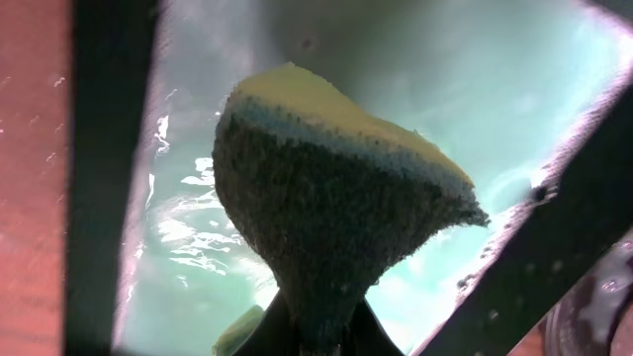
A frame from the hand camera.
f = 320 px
distance camera the spot at pixel (442, 78)
Tell me briefly. -> Depth: 12 centimeters.
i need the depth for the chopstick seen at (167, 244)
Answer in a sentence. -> There isn't a chopstick in this view.
At which pixel can you see a sponge, and how far away, in centimetres? -> (326, 218), 6 centimeters
In this picture, how far from the camera is the spot at pixel (46, 283)? Answer in a sentence. -> It's 17 centimeters away.
